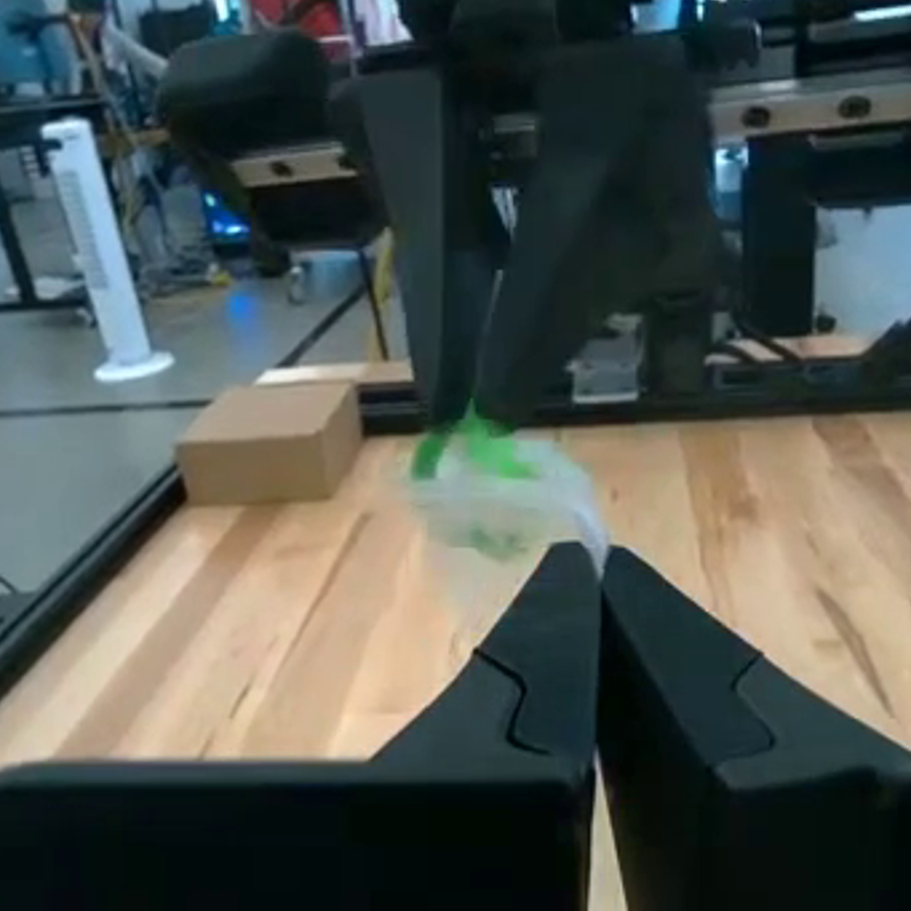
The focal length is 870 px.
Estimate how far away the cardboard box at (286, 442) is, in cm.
61.2
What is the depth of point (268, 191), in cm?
24.0
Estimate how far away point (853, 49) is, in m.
0.183
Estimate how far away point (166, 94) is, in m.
0.211
